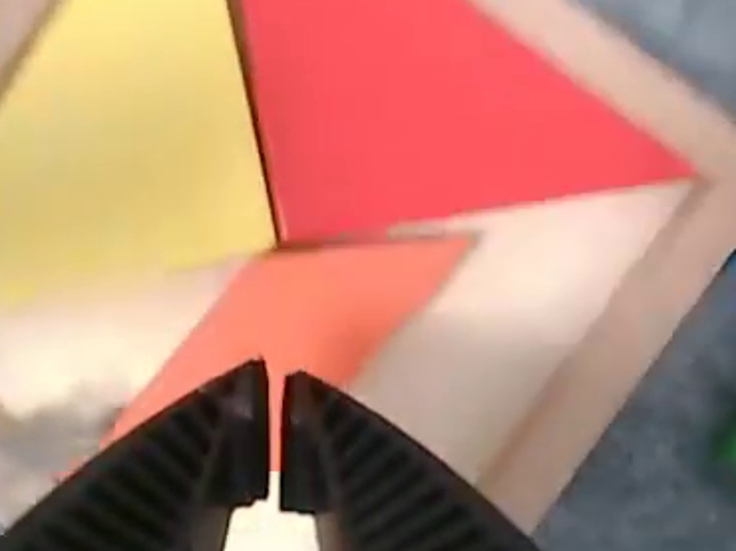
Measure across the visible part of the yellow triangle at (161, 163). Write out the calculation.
Real size ≈ 4.9 cm
Opposite edges: (17, 73), (273, 234)
Apparent size = sqrt((273 - 17)^2 + (234 - 73)^2) = 302 px
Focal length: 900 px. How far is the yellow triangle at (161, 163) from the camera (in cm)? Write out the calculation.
Depth = focal length * real size / apparent size = 900 * 4.9 / 302 = 14.6 cm
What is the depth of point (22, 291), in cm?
14.6
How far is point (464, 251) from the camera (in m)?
0.151
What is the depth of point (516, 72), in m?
0.145
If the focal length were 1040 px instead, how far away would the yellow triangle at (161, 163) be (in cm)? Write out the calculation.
Depth = focal length * real size / apparent size = 1040 * 4.9 / 302 = 16.9 cm
